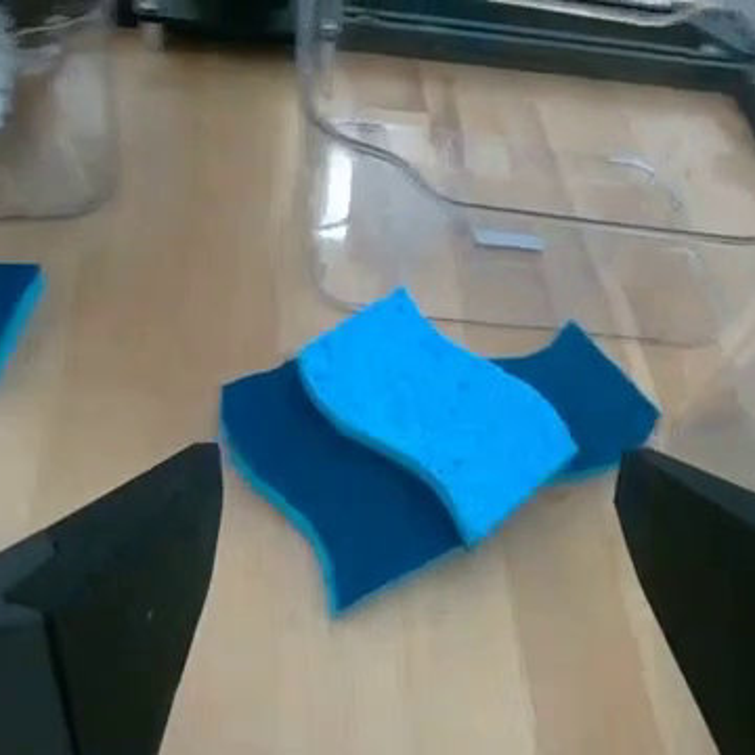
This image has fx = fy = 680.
How much more must the gripper move forward for its fingers to be level with the stacked sponges at 437,410 (cm)?
Answer:
15.3 cm in the pointing direction.
My fingers vs the stacked sponges at 437,410: how far apart, left to right (cm)?
Answer:
Roughly 2.4 cm right.
